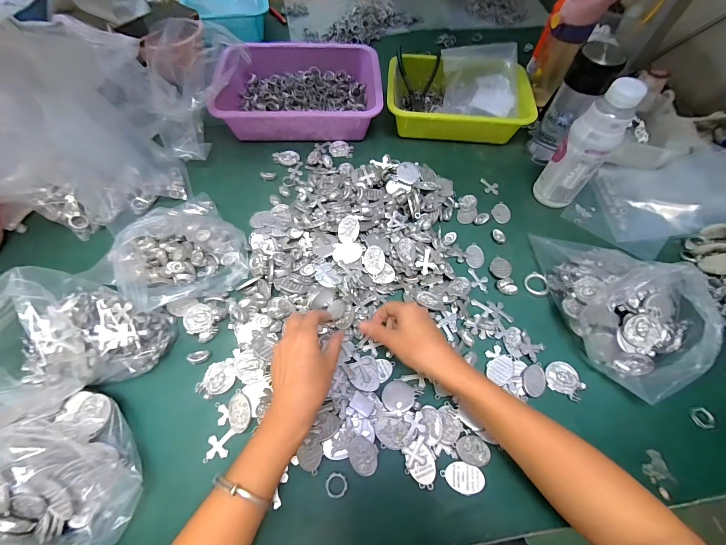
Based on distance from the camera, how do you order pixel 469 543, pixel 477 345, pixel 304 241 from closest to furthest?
1. pixel 469 543
2. pixel 477 345
3. pixel 304 241

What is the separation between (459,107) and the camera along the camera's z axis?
622 millimetres

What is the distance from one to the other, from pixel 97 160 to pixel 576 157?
0.716 m

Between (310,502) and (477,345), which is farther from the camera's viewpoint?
(477,345)

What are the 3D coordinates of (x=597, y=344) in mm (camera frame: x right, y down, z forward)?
(300, 92, 412)

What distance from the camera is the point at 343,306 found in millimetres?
434

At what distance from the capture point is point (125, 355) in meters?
0.380

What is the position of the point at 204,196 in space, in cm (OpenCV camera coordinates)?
(-27.3, -13.0, 55.1)

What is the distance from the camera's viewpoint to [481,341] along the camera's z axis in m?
0.437

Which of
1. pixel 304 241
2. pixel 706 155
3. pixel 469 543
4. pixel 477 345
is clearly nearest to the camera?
pixel 469 543

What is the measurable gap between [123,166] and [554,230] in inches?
27.95

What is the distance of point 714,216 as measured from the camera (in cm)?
52.5

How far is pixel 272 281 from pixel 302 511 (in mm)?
268

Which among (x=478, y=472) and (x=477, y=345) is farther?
(x=477, y=345)

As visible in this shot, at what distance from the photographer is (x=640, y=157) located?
0.599 meters

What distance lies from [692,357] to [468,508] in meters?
0.320

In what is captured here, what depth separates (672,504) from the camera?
1.149ft

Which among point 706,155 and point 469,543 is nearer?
point 469,543

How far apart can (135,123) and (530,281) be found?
67.1cm

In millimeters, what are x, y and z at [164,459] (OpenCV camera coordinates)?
(-226, 212, 364)

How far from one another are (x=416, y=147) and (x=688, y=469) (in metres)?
0.596

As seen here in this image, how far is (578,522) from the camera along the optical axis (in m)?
0.290

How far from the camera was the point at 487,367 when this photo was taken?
41.5 cm
